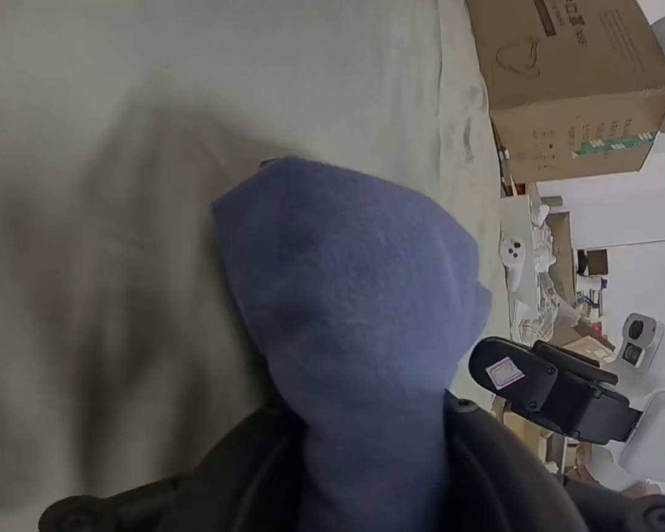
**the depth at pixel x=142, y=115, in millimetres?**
Roughly 85 mm from the viewpoint.

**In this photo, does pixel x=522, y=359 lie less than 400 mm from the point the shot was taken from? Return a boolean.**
True

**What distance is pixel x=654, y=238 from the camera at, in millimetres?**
Close to 2050 mm.

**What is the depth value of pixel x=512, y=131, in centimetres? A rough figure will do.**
78 cm.

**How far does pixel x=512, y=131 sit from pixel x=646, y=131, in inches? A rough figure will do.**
16 in

